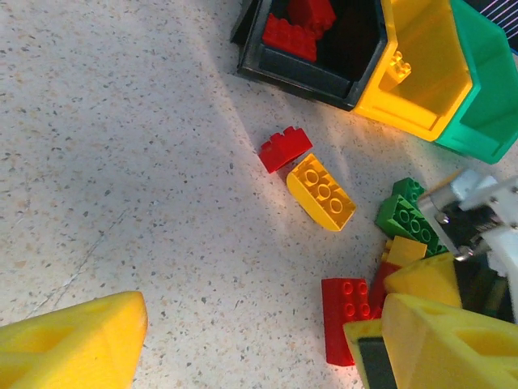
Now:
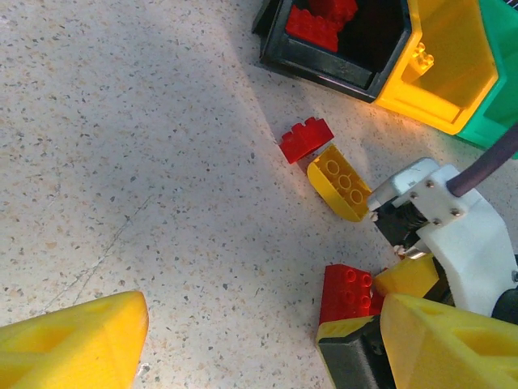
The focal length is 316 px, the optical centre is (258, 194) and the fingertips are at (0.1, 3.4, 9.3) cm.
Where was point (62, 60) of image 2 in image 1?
[32, 71]
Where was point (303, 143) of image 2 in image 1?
[282, 152]
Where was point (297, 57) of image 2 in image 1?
[274, 66]
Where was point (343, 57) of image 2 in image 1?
[321, 66]
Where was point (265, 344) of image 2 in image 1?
[245, 357]
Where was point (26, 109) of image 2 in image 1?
out of view
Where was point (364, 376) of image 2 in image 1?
out of view
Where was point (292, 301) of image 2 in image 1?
[272, 312]
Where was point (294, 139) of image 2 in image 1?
[273, 148]
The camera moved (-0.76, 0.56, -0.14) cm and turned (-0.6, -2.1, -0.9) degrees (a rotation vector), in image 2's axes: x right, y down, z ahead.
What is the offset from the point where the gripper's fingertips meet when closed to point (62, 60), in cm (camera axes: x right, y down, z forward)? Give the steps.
Match in image 1: (32, 71)
Lens distortion: small
Without the rotation = (32, 71) rotated by (0.6, 2.1, 0.9) degrees = (50, 67)
Shift in x = 50 - 62 = -12 px
Pixels from centre = 50 - 258 = -208 px
Depth = (focal length · move right - pixels from centre · move ahead) / shift = (316 · (-0.76) - (-208) · (-0.14)) / (-12) = (-240.16 - 29.12) / (-12) = -269.28 / (-12) = 22.4 cm
Right of the camera ≈ -14.1 cm
Down from the camera ≈ -9.6 cm
Offset = (right, down, depth) - fingertips = (-14.1, -9.6, 22.4) - (0.1, 3.4, 9.3) = (-14.2, -13.0, 13.1) cm
Would the fingertips close on that exact spot? no
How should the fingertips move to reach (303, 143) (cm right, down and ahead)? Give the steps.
Match in image 1: (282, 152)
Lens distortion: small
Without the rotation = (282, 152) rotated by (0.6, 2.1, 0.9) degrees = (294, 149)
Shift in x = 294 - 303 = -9 px, too small to triangulate
Depth ≈ 24.9 cm
Right of the camera = (x - centre x) · depth / focal length = (303 - 258) · 24.9 / 316 = 3.5 cm
Down from the camera = (y - centre y) · depth / focal length = (143 - 194) · 24.9 / 316 = -4.0 cm
Offset = (right, down, depth) - fingertips = (3.5, -4.0, 24.9) - (0.1, 3.4, 9.3) = (3.4, -7.4, 15.6) cm
Would the fingertips close on that exact spot? no
